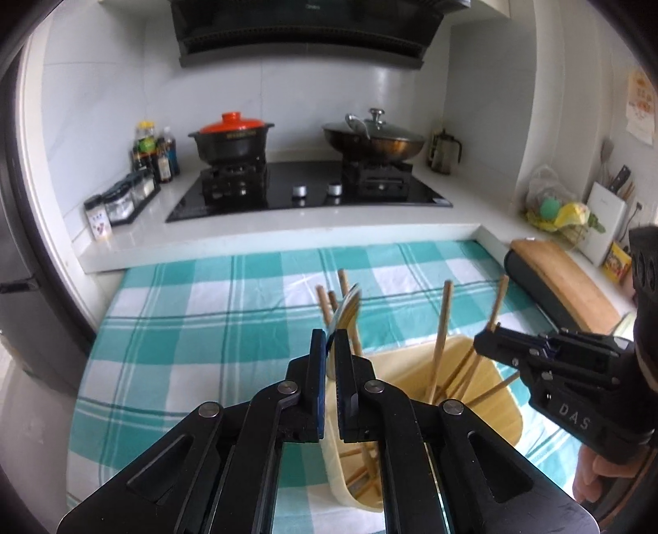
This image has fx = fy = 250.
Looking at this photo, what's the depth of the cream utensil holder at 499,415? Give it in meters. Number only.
0.163
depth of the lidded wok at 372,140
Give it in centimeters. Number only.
57.4
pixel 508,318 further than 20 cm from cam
Yes
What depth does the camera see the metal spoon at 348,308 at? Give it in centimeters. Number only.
13.5
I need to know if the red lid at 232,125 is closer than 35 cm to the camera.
No
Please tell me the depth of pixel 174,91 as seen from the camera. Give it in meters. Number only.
0.649
